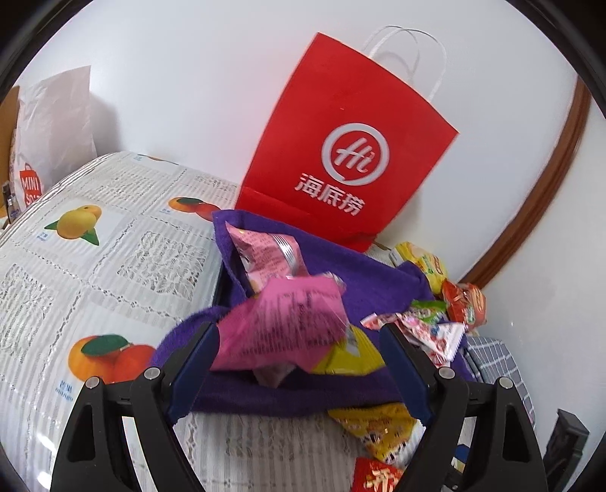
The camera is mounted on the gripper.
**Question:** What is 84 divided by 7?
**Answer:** 84 divided by 7 is 12.

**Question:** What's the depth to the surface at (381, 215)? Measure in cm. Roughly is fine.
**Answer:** 32

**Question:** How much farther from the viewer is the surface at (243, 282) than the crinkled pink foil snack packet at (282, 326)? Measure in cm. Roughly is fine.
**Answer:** 8

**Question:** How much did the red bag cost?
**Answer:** I can't tell the red bag's cost from the photo.

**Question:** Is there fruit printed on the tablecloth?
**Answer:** Yes, the tablecloth has fruit printed on it.

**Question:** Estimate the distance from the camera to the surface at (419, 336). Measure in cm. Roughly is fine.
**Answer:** 22

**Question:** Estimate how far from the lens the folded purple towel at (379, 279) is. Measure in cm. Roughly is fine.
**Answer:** 34

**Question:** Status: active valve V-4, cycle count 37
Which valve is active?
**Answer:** Valve V-4

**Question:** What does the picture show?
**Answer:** A two-jawed gripper is over a table with a newsprint-style cloth, where colorful snack packets lie on and around a purple cloth near a red paper bag.

